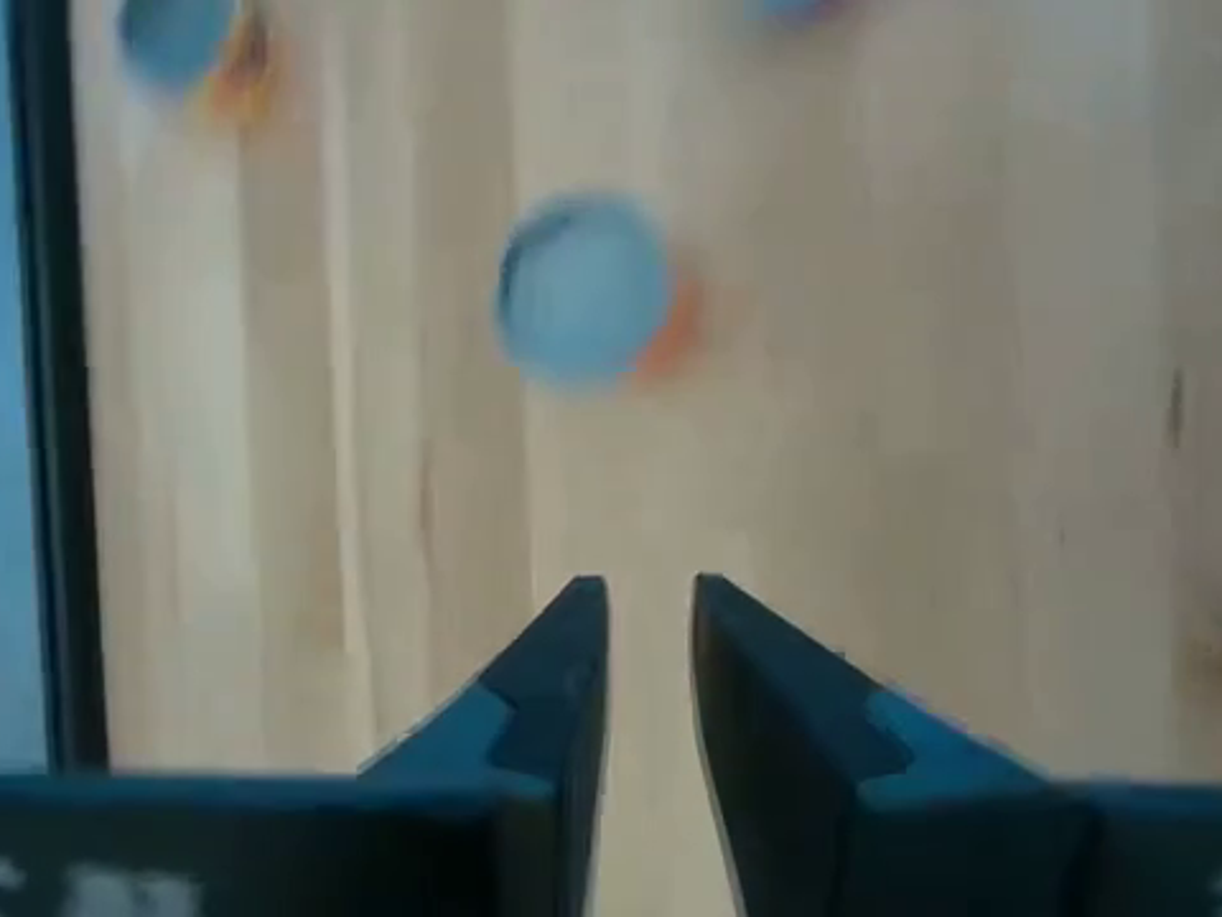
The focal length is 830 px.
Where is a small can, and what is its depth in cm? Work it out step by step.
Position in the image: (194, 42)
Edges: (131, 62), (276, 62)
Span in the image = 276 - 131 = 145 px
Actual span ≈ 6.3 cm
Depth = focal length × actual span / span in the image = 830 × 6.3 / 145 = 36.1 cm
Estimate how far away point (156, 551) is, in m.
0.415
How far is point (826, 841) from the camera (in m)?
0.062
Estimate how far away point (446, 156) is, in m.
0.361
